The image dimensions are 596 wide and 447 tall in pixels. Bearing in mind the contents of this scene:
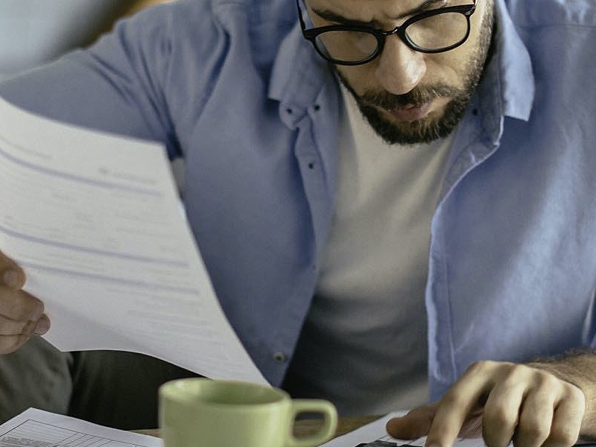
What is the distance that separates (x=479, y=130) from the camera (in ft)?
5.37

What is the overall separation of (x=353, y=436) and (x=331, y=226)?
469 millimetres

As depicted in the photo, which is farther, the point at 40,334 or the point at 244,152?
the point at 244,152

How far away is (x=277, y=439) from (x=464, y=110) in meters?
0.75

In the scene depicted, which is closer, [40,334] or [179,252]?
[179,252]

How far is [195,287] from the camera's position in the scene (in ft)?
3.67

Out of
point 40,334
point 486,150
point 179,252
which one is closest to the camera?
point 179,252

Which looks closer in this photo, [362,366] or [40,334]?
[40,334]

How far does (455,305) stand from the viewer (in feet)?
5.31

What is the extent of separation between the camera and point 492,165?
1.64 metres

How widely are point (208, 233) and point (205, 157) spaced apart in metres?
0.08

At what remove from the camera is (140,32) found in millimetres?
1768

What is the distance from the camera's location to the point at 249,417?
0.94m

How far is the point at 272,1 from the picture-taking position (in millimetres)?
1769

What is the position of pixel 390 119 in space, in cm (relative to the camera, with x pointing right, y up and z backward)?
(10, 11, -162)

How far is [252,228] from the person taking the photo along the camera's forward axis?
1.67 meters

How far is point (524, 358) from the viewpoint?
1.60 meters

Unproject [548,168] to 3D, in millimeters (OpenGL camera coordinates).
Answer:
(258, 56, -1614)

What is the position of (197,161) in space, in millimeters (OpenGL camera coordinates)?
(-110, 68, -1702)

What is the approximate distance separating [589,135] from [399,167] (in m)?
0.22

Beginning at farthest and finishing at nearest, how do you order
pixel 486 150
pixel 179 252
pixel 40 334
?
pixel 486 150
pixel 40 334
pixel 179 252

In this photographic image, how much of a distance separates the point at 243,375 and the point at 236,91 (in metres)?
0.60

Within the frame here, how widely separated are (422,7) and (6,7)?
259 cm
